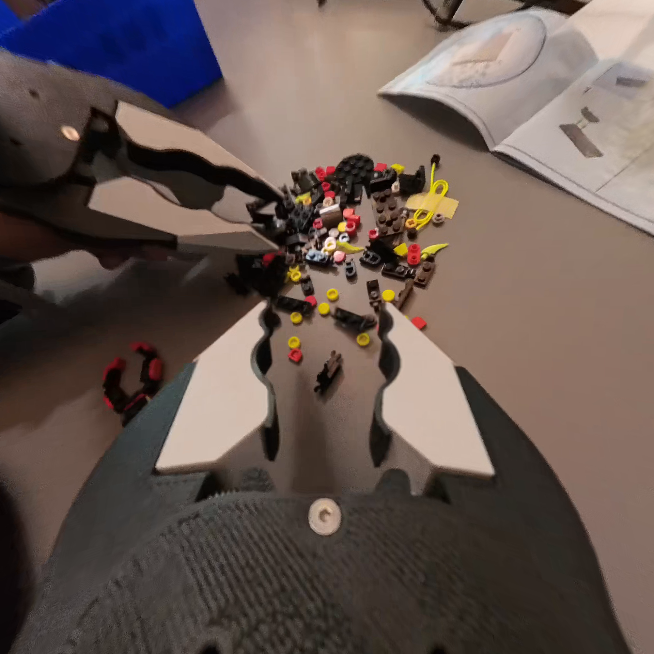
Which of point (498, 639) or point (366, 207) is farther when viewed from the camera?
point (366, 207)

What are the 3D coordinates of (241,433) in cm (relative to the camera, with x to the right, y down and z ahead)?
(-2.1, 2.7, 6.8)

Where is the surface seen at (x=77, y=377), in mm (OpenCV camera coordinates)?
(-196, 40, 215)

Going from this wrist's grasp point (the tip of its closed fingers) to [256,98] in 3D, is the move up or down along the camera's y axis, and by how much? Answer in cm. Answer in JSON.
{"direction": "up", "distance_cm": 23.5}

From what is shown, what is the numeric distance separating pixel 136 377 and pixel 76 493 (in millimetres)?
79

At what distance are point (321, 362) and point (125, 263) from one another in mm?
212

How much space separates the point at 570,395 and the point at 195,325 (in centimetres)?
23.4

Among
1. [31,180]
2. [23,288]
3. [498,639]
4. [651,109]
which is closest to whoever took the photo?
[498,639]

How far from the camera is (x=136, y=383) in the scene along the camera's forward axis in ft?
0.66

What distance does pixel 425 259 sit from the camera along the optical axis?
0.18 meters

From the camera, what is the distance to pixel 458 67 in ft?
0.70

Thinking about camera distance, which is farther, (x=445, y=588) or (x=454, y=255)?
(x=454, y=255)

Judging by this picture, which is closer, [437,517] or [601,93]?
[437,517]

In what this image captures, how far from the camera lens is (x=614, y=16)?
215 mm

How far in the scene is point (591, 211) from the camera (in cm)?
16.8

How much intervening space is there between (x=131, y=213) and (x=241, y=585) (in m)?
0.17

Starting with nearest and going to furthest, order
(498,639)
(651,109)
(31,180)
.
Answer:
(498,639) → (31,180) → (651,109)

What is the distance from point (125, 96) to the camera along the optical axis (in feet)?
0.52

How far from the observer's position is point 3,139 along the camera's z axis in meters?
0.12

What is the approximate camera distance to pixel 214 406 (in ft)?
0.25

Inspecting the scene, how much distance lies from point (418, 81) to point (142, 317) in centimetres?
30.0

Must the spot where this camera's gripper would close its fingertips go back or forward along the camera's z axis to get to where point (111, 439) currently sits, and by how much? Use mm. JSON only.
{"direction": "forward", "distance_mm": 35}

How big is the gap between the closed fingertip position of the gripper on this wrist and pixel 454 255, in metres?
0.09

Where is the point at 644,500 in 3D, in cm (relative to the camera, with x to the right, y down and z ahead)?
(13.5, 7.3, 11.6)

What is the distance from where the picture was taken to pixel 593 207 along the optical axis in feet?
0.55

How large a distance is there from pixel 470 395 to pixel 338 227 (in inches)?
6.36

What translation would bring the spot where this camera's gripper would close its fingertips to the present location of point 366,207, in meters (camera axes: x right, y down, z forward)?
(0.030, -0.077, 0.058)
